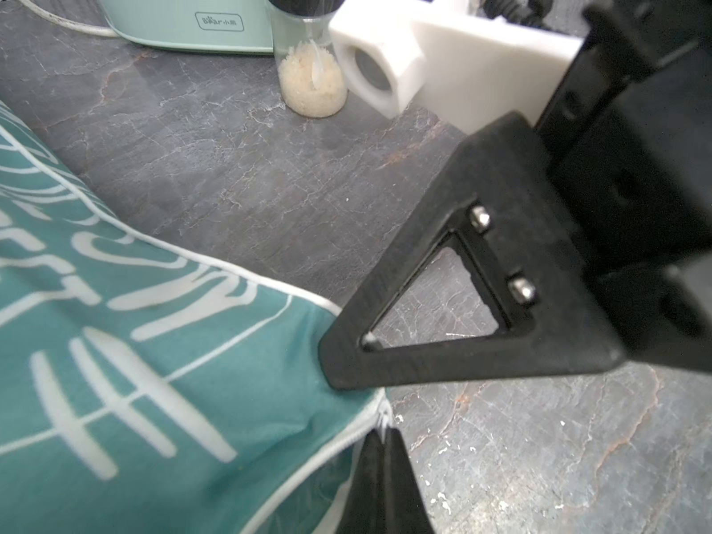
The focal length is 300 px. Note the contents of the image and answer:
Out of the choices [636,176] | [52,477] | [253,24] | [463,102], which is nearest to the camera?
[636,176]

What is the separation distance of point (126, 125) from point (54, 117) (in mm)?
58

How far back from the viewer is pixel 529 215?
0.236 feet

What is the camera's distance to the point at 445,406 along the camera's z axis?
0.210 metres

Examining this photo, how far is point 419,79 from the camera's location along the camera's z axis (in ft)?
0.341

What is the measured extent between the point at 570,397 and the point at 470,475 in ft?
0.317

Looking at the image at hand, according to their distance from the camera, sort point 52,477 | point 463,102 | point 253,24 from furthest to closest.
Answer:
point 253,24
point 463,102
point 52,477

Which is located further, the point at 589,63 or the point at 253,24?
the point at 253,24

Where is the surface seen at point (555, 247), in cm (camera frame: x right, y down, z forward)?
(4.9, -0.5, 6.9)

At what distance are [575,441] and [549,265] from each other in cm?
21.4

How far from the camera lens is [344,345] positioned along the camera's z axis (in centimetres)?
9.3

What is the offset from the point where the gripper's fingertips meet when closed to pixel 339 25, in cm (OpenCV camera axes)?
(-1.4, -12.8, 0.8)

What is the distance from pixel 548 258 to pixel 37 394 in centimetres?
13.3

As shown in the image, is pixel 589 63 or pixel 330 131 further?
pixel 330 131

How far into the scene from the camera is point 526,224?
0.072 m

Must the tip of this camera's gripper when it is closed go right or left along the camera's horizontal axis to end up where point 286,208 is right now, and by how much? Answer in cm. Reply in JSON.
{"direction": "left", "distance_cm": 6.6}

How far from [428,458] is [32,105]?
0.424 meters

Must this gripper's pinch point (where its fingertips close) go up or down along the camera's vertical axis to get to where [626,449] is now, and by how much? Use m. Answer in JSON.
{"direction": "down", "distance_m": 0.077}

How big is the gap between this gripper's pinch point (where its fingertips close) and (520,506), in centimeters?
17.2

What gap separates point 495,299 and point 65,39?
45.1 centimetres

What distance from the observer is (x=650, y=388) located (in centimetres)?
21.9

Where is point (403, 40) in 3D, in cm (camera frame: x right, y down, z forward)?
(1.6, -6.9, 9.6)

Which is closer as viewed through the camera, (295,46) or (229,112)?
(295,46)

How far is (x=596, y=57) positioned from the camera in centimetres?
6.0

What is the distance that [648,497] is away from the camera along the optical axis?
0.636 feet

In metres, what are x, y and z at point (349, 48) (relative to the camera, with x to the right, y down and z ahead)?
(-0.002, -0.073, 0.108)

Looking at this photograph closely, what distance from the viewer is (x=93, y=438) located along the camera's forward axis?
82mm
